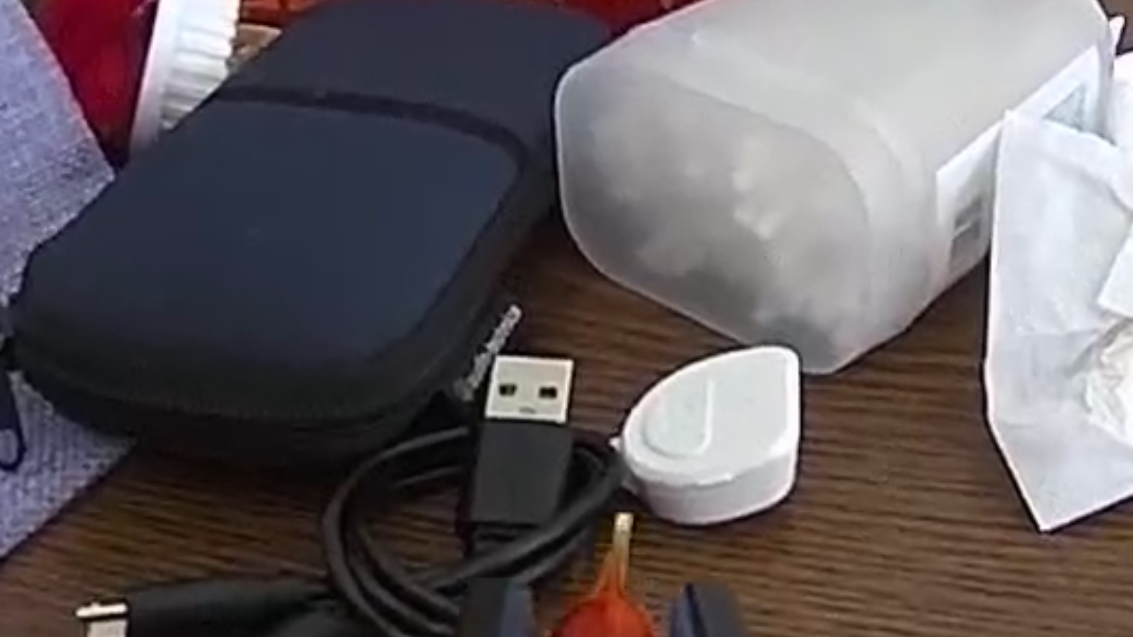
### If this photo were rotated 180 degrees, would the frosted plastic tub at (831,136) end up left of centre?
yes

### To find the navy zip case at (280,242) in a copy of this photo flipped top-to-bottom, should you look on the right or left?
left

